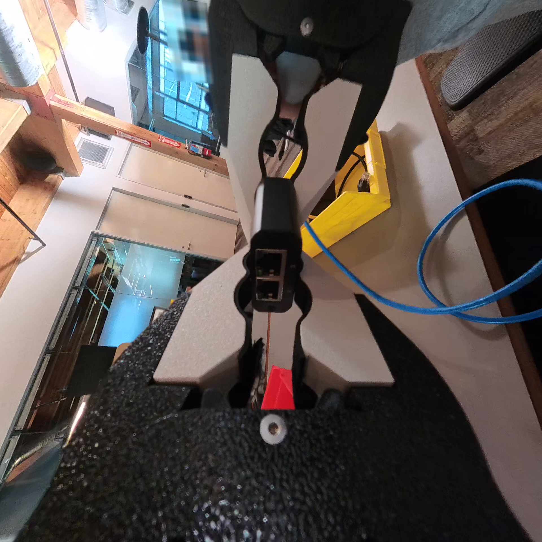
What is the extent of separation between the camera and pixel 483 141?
87.5cm

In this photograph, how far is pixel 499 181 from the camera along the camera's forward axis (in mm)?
322

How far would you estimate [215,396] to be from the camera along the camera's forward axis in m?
0.059

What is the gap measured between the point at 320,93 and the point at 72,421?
4744mm

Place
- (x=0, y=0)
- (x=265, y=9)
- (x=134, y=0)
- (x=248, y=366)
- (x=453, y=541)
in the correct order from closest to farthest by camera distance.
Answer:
(x=453, y=541) < (x=265, y=9) < (x=248, y=366) < (x=0, y=0) < (x=134, y=0)

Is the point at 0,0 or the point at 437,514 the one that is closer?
the point at 437,514

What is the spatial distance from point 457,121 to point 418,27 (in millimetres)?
1178

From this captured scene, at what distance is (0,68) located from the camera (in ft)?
6.459

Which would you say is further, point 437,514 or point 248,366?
point 248,366

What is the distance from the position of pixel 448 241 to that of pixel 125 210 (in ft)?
16.227

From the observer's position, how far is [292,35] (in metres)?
0.105

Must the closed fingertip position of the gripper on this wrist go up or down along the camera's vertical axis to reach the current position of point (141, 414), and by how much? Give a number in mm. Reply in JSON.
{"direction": "down", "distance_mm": 50}

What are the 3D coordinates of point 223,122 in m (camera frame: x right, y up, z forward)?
(-0.026, 0.081, 0.123)

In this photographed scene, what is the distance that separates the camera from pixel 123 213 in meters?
4.127

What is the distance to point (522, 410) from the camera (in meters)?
0.201

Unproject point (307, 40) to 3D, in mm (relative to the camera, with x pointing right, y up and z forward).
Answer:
(17, 108, 106)

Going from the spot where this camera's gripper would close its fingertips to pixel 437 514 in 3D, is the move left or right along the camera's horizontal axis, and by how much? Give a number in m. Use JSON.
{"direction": "right", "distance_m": 0.028}

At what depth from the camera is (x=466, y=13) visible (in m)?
0.173

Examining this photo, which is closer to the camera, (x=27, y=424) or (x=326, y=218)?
(x=326, y=218)

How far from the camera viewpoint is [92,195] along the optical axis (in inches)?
156.23

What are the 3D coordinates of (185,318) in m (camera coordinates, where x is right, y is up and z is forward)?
(-0.031, -0.017, 0.082)

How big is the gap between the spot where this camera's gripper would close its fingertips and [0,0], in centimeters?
331.2

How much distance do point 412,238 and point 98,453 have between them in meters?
0.387

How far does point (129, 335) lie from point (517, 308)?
4.264 m

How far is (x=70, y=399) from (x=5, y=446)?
701 millimetres

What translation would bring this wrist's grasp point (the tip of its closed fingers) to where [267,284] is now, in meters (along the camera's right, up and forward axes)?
(-0.002, -0.022, -0.041)

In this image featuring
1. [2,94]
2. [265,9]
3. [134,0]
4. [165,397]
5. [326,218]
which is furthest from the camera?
[134,0]
